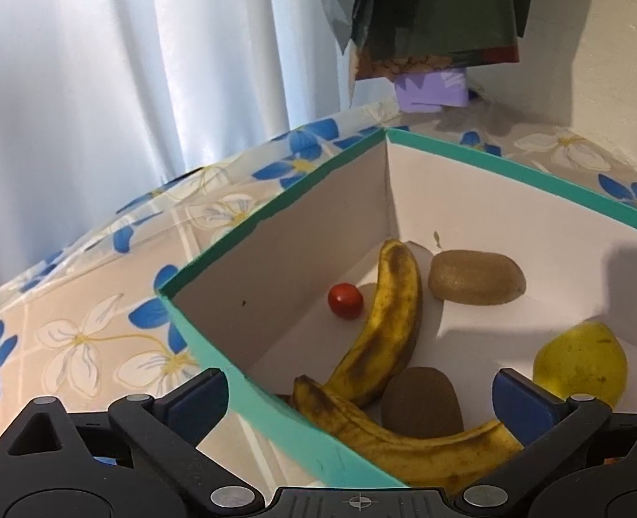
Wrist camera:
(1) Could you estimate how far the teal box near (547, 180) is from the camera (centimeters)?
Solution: 24.6
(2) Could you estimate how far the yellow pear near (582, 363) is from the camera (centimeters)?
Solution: 20.1
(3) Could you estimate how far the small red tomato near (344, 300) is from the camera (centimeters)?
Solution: 31.5
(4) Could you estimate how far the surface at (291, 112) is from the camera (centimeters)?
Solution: 58.1
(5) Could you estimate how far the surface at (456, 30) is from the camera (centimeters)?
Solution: 31.4
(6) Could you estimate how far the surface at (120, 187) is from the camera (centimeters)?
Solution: 50.9
